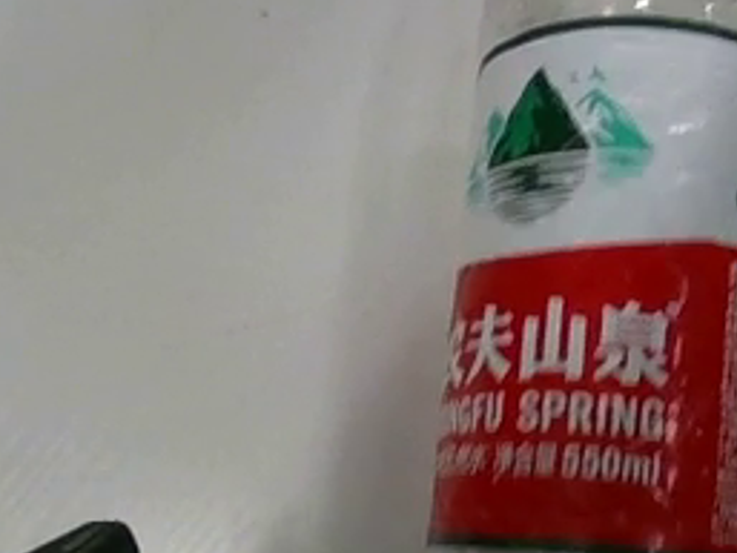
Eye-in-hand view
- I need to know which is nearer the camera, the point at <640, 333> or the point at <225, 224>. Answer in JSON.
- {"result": "point at <640, 333>"}
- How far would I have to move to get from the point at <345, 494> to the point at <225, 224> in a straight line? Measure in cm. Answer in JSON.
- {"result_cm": 6.3}
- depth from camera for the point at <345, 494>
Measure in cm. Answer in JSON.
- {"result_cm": 22.9}
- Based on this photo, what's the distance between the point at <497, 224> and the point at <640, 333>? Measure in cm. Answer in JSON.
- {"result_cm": 3.3}
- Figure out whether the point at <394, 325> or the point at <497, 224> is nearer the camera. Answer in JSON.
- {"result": "point at <497, 224>"}
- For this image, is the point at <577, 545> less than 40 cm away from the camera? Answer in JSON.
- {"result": true}
